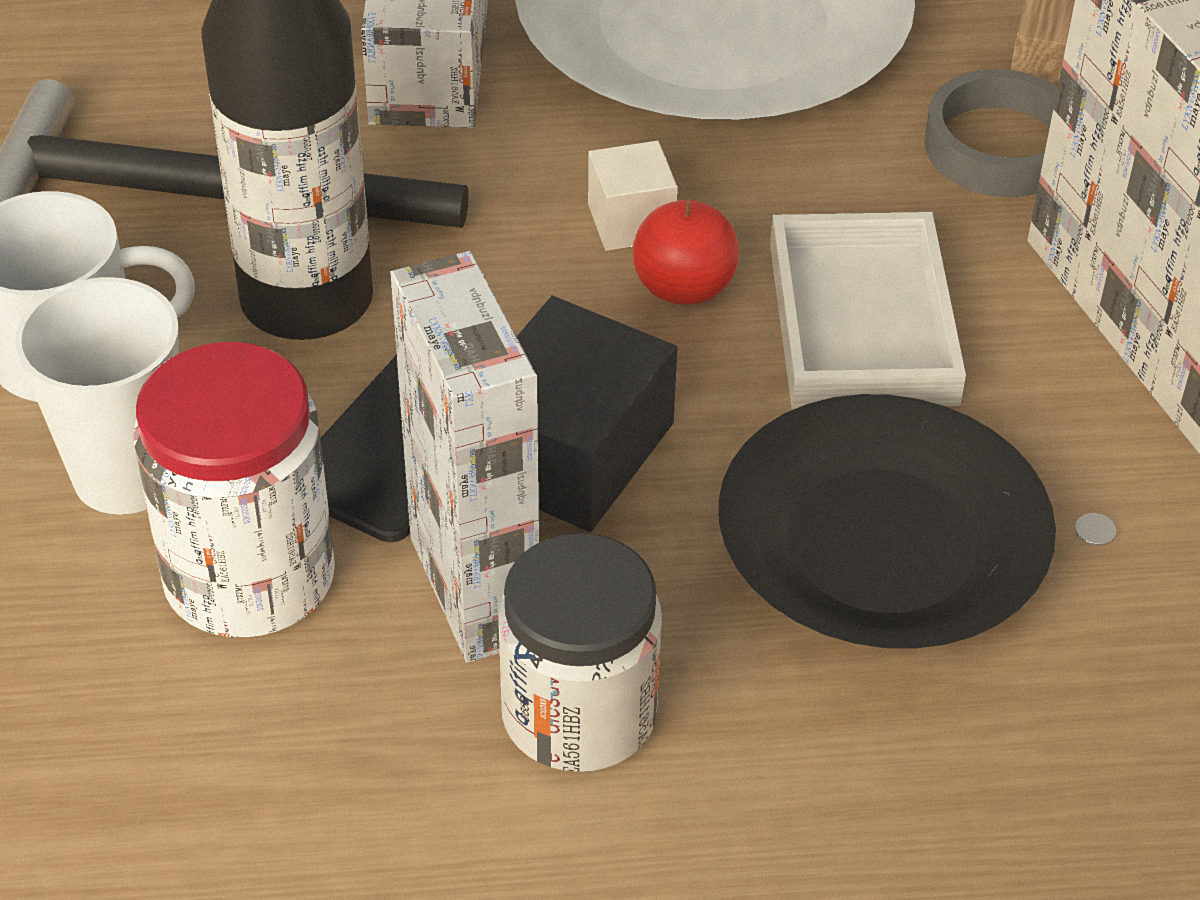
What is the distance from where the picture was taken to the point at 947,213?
1368mm

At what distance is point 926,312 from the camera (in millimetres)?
1306

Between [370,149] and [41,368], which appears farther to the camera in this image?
[370,149]

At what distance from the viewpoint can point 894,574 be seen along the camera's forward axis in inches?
46.23

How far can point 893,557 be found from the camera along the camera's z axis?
1.18m

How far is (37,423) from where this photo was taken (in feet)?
4.08

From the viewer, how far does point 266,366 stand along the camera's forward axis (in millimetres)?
1092

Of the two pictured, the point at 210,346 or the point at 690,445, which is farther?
the point at 690,445

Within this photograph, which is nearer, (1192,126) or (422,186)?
(1192,126)

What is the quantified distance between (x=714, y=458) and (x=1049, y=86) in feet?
1.18

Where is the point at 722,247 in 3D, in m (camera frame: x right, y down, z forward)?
(0.068, -0.112, 1.279)

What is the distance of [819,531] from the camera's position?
119.3cm

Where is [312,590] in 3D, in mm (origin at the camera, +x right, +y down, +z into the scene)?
(-142, 70, 1142)

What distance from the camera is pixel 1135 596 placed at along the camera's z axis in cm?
117.2

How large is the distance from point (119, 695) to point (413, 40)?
0.46m

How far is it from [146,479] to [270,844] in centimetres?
18.0

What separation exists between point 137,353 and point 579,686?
0.32m
